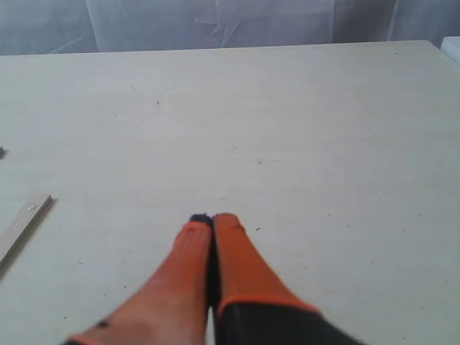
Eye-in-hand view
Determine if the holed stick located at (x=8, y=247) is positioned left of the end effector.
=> Yep.
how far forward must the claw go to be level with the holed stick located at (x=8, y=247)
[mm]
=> 182 mm along the approach axis.
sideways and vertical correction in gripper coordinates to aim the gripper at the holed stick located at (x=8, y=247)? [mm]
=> Move 174 mm to the left and 131 mm down.
